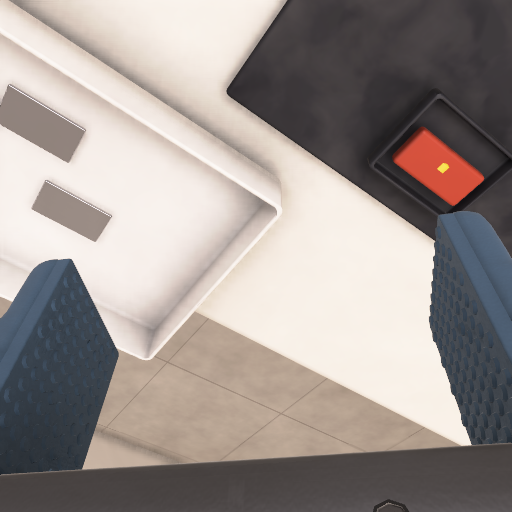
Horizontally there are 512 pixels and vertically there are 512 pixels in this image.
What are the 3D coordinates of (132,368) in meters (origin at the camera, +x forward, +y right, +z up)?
(1.721, -0.438, -0.399)

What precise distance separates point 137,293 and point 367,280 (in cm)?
22.5

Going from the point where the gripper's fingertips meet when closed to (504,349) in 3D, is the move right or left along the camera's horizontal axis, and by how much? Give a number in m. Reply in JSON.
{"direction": "right", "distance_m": 0.041}

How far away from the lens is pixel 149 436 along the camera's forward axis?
198.6 centimetres

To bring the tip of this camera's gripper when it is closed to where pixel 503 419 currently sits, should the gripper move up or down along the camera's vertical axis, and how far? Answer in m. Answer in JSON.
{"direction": "down", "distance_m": 0.019}

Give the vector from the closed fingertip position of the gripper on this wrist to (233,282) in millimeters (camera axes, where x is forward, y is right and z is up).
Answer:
(348, -23, -16)

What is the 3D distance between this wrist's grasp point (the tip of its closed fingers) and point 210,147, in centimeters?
24.3

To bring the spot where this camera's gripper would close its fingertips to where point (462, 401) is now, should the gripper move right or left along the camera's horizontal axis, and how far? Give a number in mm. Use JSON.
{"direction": "right", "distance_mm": 46}

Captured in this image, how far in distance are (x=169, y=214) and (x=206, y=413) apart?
1.60 meters

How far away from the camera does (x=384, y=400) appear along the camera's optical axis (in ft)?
1.94

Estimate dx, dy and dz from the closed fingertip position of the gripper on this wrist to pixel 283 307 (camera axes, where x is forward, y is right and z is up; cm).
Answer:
(36.8, 2.8, -4.3)

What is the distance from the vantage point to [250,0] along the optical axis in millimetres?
325

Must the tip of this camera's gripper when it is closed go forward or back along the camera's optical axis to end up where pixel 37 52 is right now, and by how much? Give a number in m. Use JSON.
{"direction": "forward", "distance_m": 0.166}

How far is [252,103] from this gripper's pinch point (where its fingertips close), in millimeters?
258

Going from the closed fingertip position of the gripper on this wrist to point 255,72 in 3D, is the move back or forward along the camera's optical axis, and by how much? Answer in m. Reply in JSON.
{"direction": "forward", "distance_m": 0.213}

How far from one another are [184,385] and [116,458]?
1.577 feet

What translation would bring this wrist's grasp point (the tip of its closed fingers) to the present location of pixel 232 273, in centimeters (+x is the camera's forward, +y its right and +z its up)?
(34.1, -2.3, -0.7)

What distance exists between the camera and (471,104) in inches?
13.96

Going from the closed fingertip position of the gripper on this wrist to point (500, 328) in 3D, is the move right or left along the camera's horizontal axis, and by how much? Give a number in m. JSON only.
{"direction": "right", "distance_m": 0.042}

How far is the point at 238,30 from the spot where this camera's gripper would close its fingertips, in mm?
265
